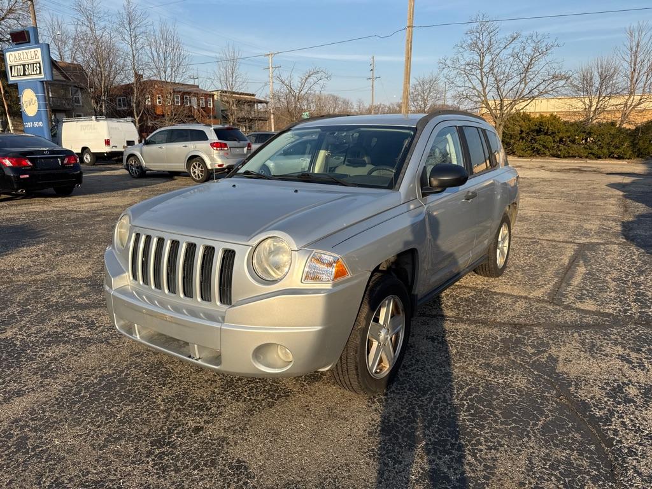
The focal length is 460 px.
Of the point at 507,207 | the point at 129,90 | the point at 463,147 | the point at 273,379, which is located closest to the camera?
the point at 273,379

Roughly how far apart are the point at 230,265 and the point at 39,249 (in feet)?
17.7

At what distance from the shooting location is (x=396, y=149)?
3521mm

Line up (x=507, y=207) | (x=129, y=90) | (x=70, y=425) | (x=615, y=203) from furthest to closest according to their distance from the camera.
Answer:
(x=129, y=90) → (x=615, y=203) → (x=507, y=207) → (x=70, y=425)

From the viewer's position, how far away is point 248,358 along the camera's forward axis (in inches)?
95.4

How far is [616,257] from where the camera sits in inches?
247

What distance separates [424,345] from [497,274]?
207 centimetres

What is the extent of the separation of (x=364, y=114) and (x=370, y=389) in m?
2.78

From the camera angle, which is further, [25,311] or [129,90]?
[129,90]

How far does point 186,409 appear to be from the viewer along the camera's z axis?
279 cm

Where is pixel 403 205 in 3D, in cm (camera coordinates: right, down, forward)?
(53, -27, 313)

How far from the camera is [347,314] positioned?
2.53 meters

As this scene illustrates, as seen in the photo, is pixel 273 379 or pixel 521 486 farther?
pixel 273 379

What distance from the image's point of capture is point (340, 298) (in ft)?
8.00

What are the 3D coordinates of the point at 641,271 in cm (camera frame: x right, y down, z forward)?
(384, 33, 562)

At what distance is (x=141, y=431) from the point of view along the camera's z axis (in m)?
2.60

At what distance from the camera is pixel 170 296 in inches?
105

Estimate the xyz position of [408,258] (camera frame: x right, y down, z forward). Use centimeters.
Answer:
(56, 9, 315)

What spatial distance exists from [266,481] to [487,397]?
4.91ft

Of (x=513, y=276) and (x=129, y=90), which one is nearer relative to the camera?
(x=513, y=276)

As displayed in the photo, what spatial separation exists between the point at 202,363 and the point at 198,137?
41.9ft

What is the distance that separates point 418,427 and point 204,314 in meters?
1.36

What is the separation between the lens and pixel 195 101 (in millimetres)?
49312
